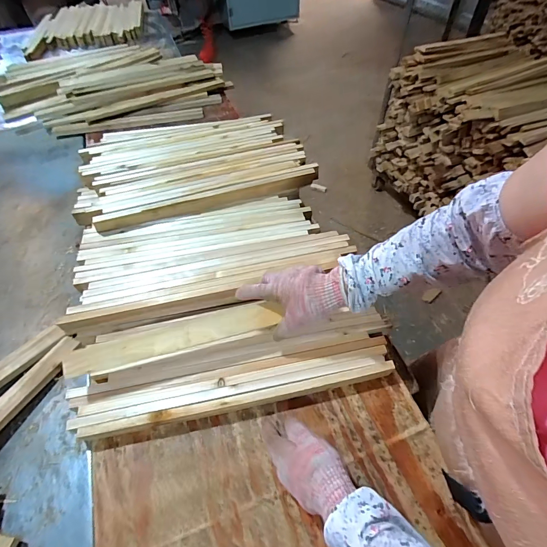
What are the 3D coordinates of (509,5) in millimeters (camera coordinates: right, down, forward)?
(1313, -1496, 1849)

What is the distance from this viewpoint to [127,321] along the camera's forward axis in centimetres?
58.1

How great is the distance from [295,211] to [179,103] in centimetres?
68.9

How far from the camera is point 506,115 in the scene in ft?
3.653

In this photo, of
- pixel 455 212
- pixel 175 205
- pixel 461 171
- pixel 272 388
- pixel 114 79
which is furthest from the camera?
pixel 461 171

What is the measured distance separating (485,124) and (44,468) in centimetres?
147.7

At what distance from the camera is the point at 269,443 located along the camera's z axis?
0.461 metres

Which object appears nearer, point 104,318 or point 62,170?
point 104,318

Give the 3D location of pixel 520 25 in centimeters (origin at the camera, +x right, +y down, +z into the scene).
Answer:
(134.1, -134.4, 179.9)

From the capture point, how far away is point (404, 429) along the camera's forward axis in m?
0.514

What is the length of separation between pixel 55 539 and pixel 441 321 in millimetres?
1420

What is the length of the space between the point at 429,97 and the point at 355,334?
1171 millimetres

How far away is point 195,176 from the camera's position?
0.786 metres

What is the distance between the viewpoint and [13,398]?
530 mm

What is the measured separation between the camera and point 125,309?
1.843ft

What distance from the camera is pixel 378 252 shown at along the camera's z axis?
461mm

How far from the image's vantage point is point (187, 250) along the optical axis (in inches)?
27.11

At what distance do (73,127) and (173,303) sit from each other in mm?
844

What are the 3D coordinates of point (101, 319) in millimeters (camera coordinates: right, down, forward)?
(-290, 77, 559)

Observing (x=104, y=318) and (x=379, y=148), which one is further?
(x=379, y=148)

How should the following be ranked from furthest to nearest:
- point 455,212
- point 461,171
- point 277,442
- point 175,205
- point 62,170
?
point 461,171 → point 62,170 → point 175,205 → point 277,442 → point 455,212

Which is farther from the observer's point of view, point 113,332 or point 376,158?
point 376,158

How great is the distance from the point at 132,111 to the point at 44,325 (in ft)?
2.583
